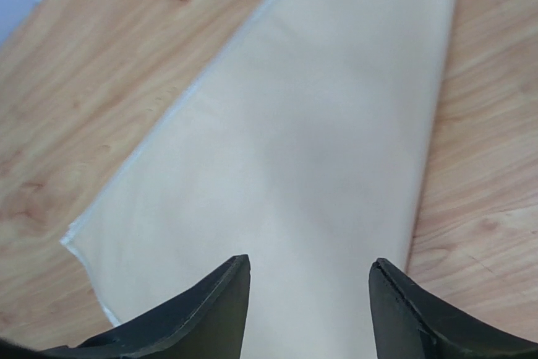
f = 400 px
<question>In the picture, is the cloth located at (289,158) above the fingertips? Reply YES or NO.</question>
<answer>YES.</answer>
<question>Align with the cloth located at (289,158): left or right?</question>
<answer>The answer is left.</answer>
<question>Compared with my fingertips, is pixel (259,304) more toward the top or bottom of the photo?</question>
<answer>Pixel (259,304) is nearer the bottom of the photo than the fingertips.</answer>
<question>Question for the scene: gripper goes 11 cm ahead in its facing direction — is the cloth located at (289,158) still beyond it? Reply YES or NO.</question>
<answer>YES</answer>
